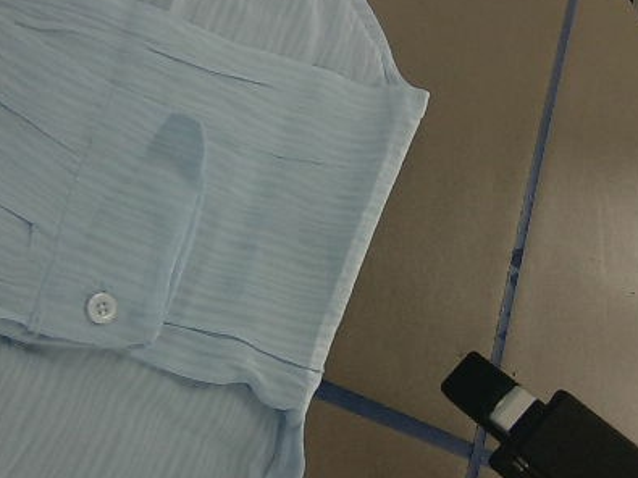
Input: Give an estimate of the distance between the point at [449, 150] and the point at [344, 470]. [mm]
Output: Approximately 201 millimetres
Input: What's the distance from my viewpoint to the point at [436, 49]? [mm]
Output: Approximately 466 millimetres
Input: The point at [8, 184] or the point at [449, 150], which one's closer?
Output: The point at [8, 184]
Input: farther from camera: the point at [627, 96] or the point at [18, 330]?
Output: The point at [627, 96]
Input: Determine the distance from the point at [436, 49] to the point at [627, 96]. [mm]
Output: Approximately 242 millimetres
